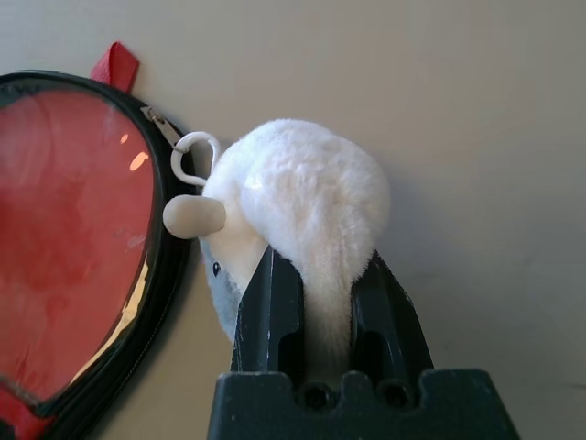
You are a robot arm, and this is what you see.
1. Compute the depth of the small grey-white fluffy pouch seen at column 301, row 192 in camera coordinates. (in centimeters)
Approximately 10.5 centimeters.
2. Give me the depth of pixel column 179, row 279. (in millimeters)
Approximately 181 millimeters.
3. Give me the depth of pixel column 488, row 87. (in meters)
Approximately 0.168 meters.
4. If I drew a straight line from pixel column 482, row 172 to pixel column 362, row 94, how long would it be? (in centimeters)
Approximately 6.8 centimeters.
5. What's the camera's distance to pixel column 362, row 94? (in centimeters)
Approximately 18.1 centimeters.
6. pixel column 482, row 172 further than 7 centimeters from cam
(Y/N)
Y.
